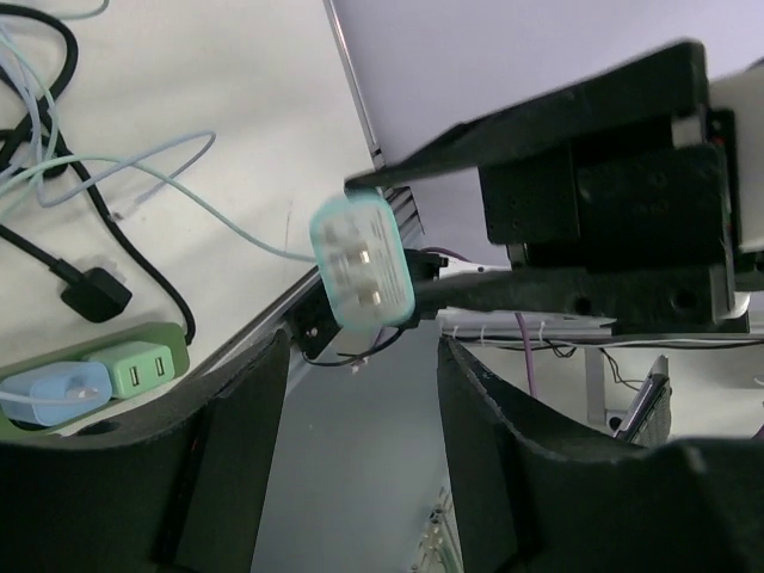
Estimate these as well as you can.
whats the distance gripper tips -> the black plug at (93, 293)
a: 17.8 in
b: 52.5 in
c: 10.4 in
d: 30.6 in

c

